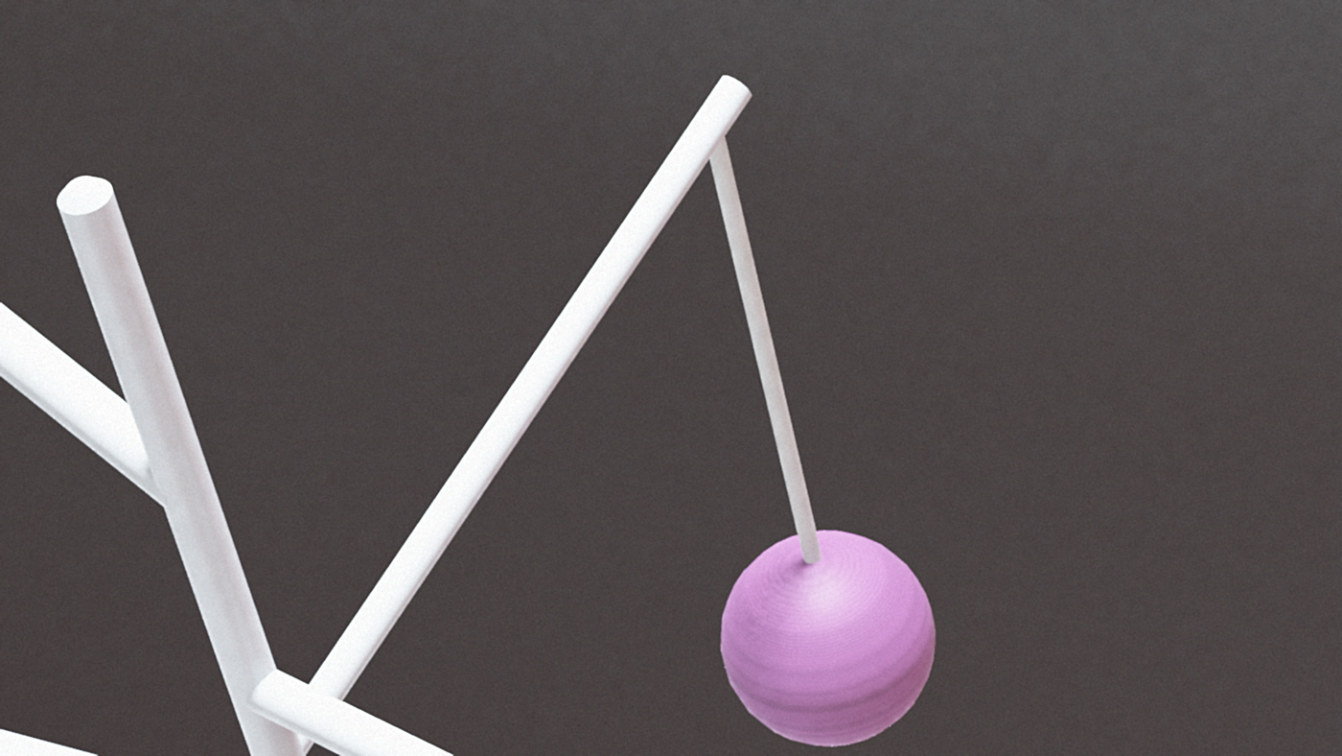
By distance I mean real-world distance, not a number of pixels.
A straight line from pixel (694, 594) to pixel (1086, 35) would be 1 foot long.
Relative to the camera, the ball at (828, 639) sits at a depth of 3 feet.
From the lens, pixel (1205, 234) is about 4 feet away.
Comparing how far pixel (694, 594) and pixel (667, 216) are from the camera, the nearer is pixel (667, 216).
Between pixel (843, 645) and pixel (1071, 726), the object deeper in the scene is pixel (1071, 726).
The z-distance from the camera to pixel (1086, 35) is 4 feet.
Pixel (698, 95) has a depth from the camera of 5 feet.
